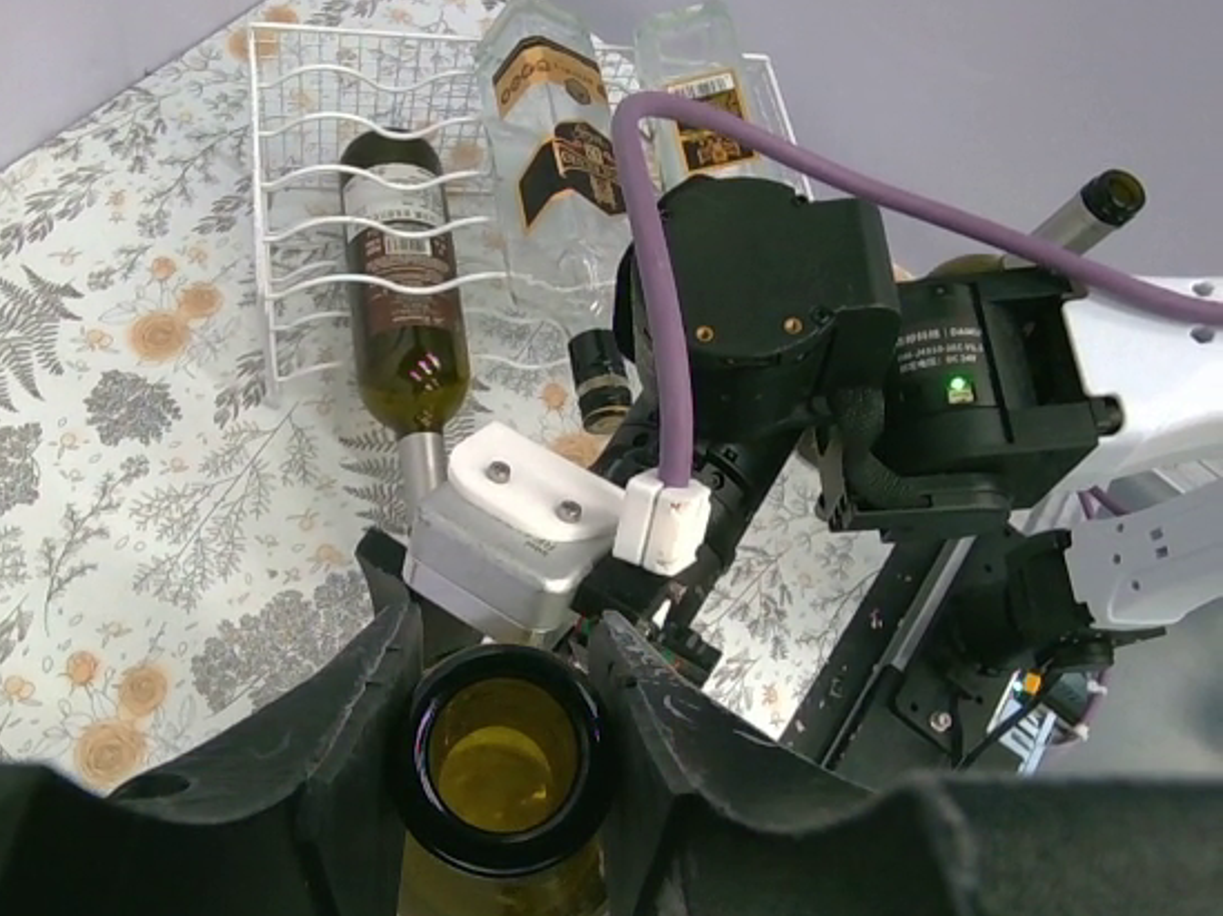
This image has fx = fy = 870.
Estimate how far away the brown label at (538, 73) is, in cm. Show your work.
True size ~ 6.6 cm
Opposite edges: (492, 79), (599, 66)
Size in the image = sqrt((599 - 492)**2 + (79 - 66)**2) = 108 px
Depth = focal length * true size / size in the image = 870 * 6.6 / 108 = 53.2 cm
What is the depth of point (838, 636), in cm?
64.7
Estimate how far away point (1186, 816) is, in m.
0.03
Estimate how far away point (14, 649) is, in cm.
52.8
